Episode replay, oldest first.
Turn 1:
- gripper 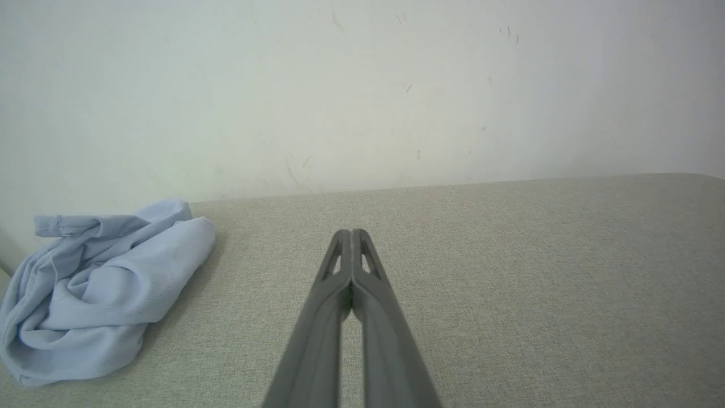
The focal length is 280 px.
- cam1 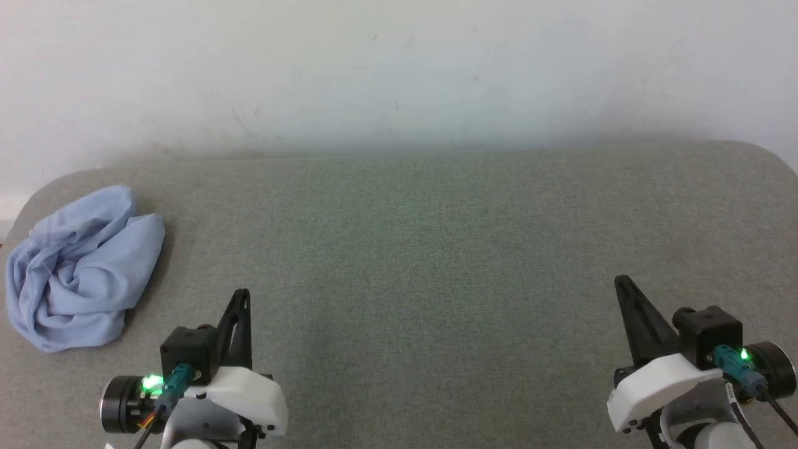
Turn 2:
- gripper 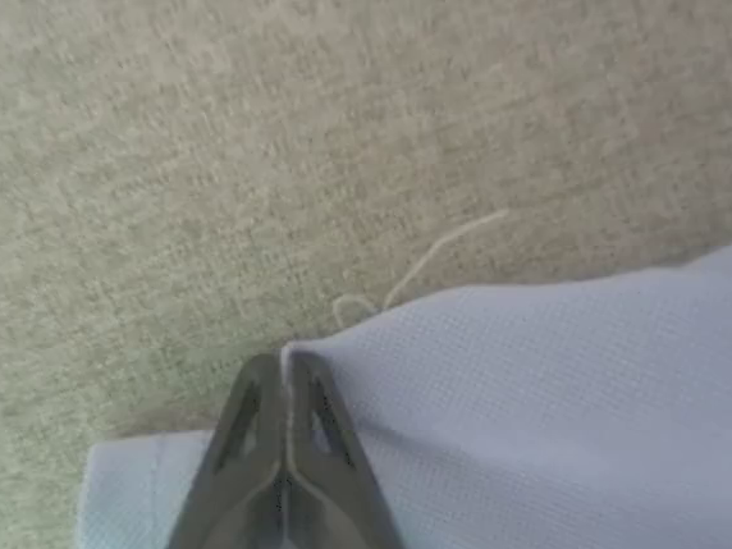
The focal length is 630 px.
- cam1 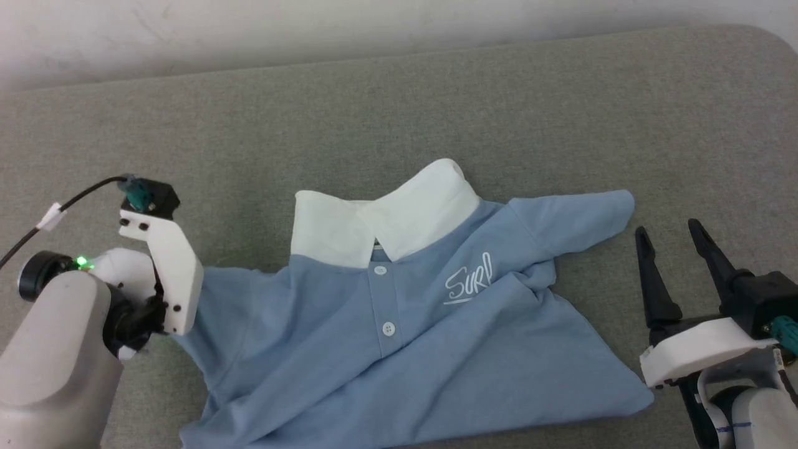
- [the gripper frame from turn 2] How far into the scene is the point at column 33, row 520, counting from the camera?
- roughly 9.9 cm
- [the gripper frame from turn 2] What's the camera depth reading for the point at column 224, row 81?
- roughly 9.3 cm
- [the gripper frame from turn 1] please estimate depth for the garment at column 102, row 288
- roughly 22.5 cm
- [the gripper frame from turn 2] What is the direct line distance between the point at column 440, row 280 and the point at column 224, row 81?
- roughly 4.4 cm
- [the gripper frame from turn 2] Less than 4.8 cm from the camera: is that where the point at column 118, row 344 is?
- nope
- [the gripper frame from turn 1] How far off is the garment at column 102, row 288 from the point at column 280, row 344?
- roughly 15.6 cm
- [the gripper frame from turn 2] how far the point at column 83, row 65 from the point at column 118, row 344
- roughly 4.3 cm
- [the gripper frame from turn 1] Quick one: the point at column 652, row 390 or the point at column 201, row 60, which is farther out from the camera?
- the point at column 201, row 60
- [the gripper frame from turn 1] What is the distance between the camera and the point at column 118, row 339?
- roughly 21.0 cm
